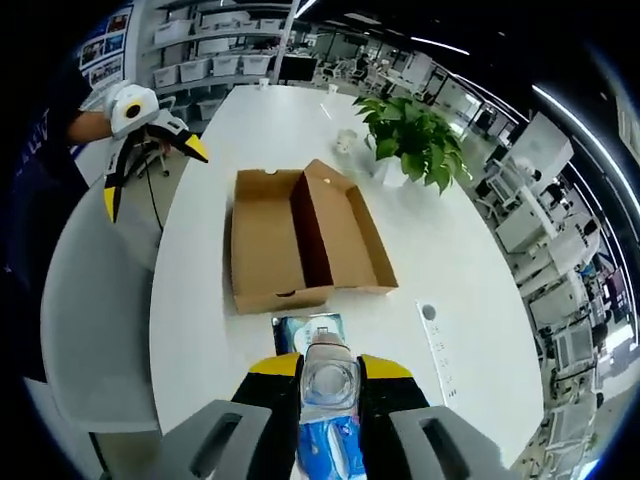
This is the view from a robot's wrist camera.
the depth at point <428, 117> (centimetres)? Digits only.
41.8
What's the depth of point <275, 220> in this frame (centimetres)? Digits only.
46.7
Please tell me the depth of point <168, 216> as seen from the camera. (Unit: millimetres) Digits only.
391
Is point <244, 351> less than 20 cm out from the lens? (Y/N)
N
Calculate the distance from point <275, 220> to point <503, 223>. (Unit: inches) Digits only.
124.3
